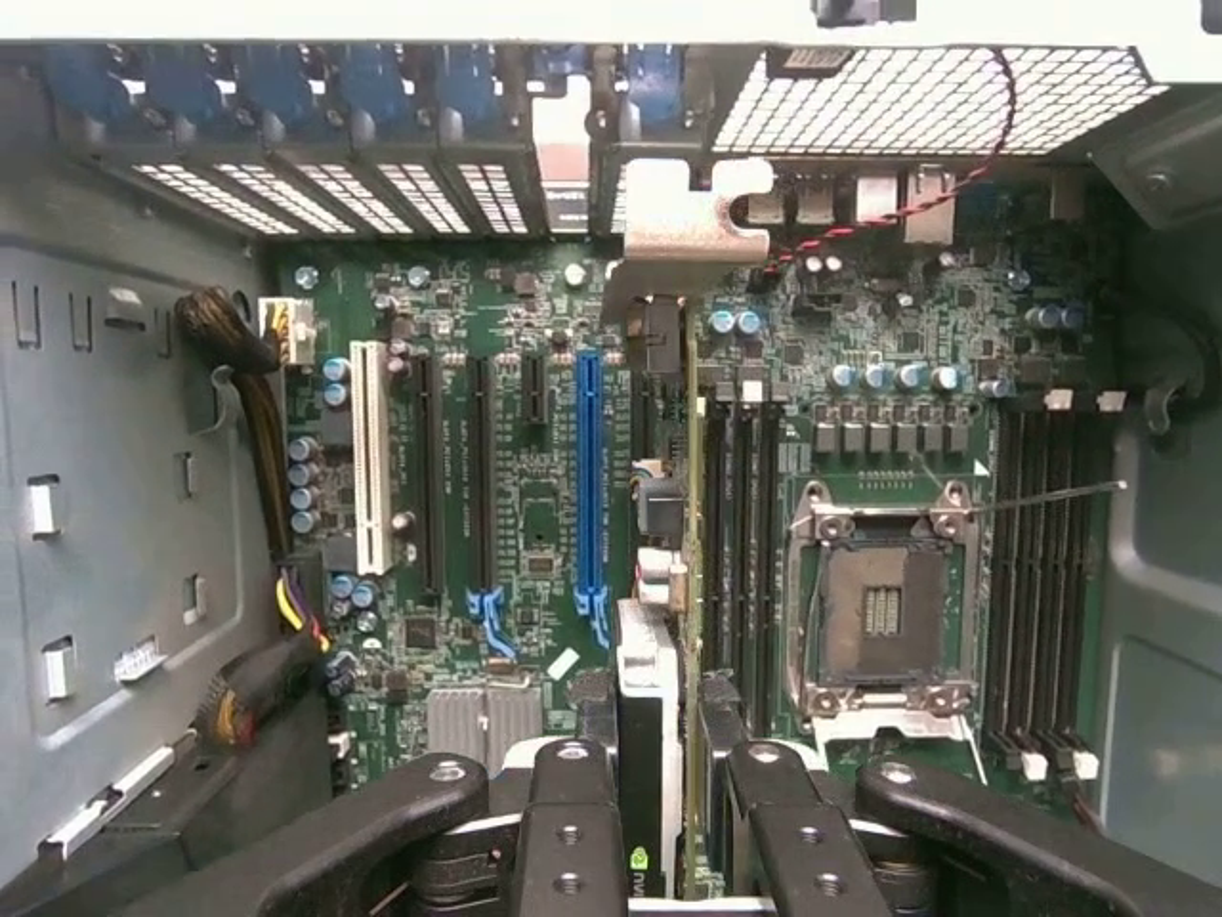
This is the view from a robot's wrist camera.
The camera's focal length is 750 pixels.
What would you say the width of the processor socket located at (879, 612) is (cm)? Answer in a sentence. To fit around the processor socket located at (879, 612), the fingers should spread 7.8 centimetres.
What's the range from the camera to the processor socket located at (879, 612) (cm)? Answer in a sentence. The camera sees the processor socket located at (879, 612) at a depth of 29.8 centimetres.
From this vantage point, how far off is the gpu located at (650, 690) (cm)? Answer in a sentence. Measured from the camera, the gpu located at (650, 690) is 12.9 centimetres away.
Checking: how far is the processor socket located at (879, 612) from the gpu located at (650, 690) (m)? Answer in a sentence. The processor socket located at (879, 612) and the gpu located at (650, 690) sit about 0.197 metres from each other.
